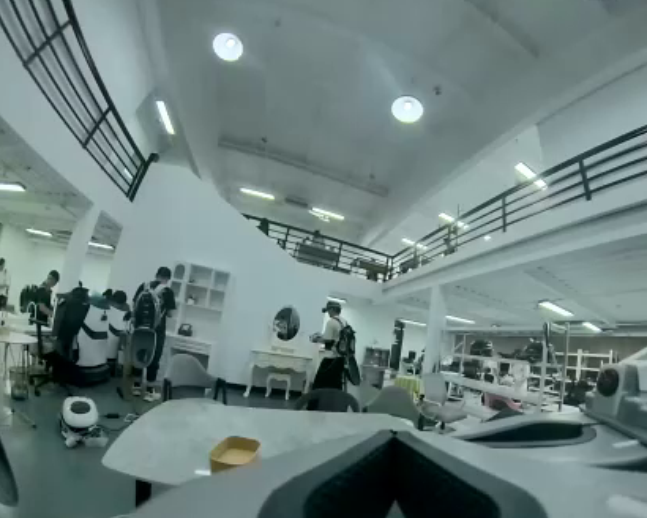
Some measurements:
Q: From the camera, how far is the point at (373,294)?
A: 6.142 metres
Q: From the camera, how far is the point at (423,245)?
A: 5.434 metres
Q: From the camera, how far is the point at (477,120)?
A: 3.673 metres
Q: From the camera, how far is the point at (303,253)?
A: 6.258 metres
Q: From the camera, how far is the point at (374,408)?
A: 1.682 metres
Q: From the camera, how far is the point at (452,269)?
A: 3.591 metres
